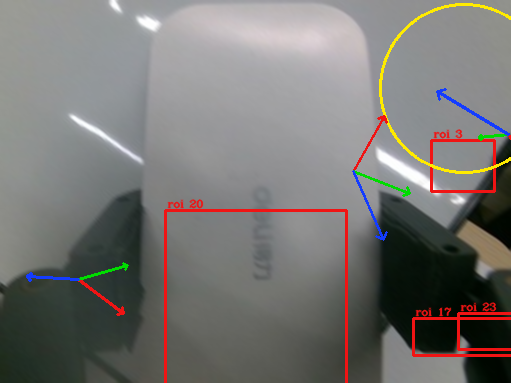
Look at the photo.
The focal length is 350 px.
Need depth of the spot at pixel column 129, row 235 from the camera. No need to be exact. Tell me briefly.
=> The camera is 0.07 m from the spot at pixel column 129, row 235.
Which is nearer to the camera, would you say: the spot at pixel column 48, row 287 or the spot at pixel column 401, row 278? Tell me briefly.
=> The spot at pixel column 48, row 287, by the look of it.
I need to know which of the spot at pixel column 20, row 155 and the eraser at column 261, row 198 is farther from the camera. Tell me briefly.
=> It's the spot at pixel column 20, row 155.
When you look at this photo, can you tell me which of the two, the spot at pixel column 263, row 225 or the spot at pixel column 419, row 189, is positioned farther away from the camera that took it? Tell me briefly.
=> The spot at pixel column 419, row 189 lies farther out.
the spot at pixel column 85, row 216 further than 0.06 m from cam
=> yes
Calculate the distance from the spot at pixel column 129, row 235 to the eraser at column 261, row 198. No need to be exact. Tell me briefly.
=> I'd say 0.03 m.
